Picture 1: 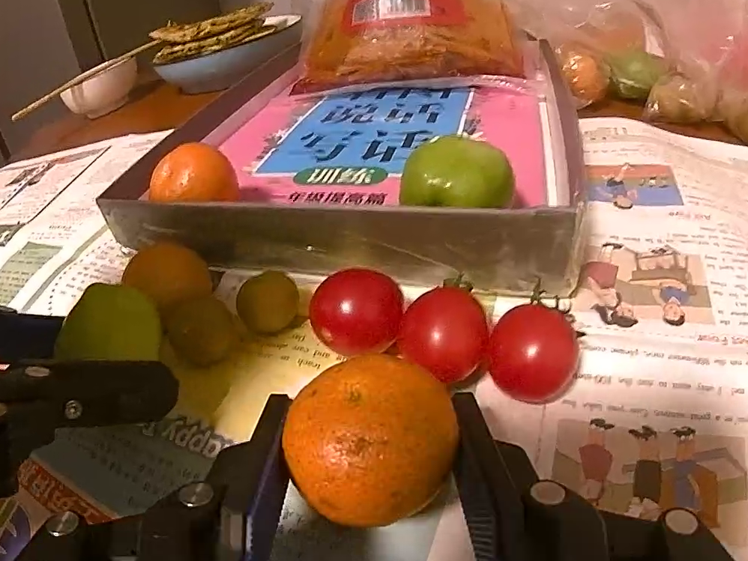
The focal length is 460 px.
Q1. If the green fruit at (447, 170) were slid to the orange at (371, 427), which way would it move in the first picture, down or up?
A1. Down.

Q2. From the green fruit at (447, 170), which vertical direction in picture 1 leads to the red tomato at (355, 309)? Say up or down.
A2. Down.

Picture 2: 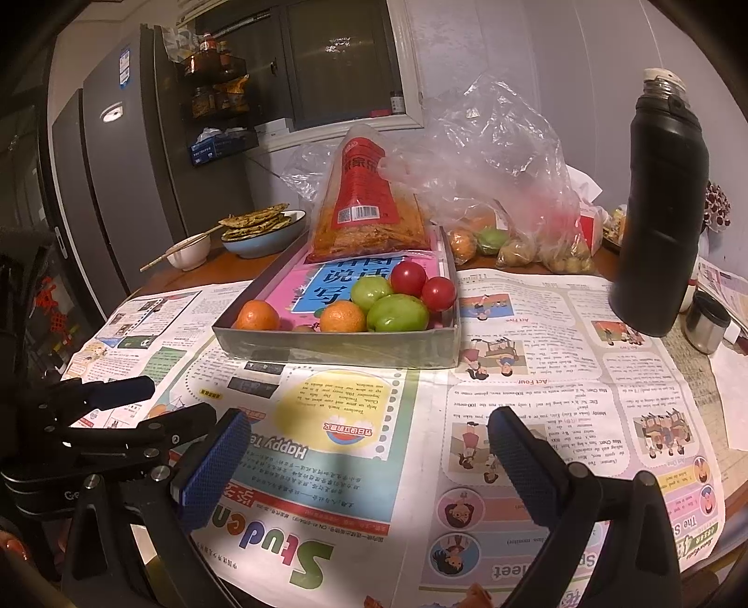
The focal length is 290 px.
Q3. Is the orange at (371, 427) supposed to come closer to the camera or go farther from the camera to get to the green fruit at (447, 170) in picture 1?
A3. Farther.

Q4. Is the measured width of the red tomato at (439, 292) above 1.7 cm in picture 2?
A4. Yep.

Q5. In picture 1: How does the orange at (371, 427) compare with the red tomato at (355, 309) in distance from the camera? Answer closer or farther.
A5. Closer.

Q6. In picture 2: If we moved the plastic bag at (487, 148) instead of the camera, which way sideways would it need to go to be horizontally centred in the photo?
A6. Left.

